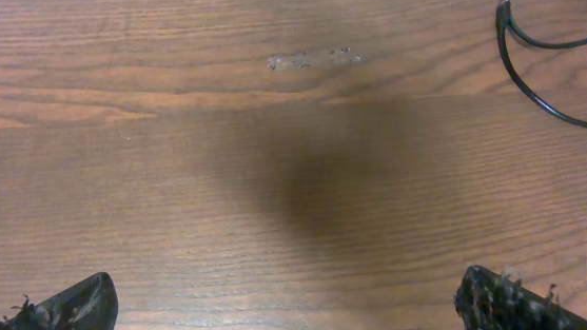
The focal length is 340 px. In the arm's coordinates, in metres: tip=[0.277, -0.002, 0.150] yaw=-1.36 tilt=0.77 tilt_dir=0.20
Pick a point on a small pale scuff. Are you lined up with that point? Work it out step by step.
Small pale scuff: pixel (309, 59)
Spot straight below the gripper: (277, 305)
Error right in the picture: about 0.026 m
Error up in the picture: about 0.205 m
Picture right, in the arm's axes = (cos(yaw), sin(yaw)) = (cos(-1.36), sin(-1.36)) = (0.209, -0.978)
Picture up, in the arm's axes = (-sin(yaw), cos(yaw)) = (0.978, 0.209)
Move = error right * picture right + error up * picture up = 0.026 * (0.209, -0.978) + 0.205 * (0.978, 0.209) = (0.206, 0.017) m
Target = tip + move = (0.277, -0.002) + (0.206, 0.017) = (0.483, 0.015) m
Distance to move = sqrt(0.206^2 + 0.017^2) = 0.207 m
Lined up (within 0.02 m)? 0.207 >= 0.02, so no
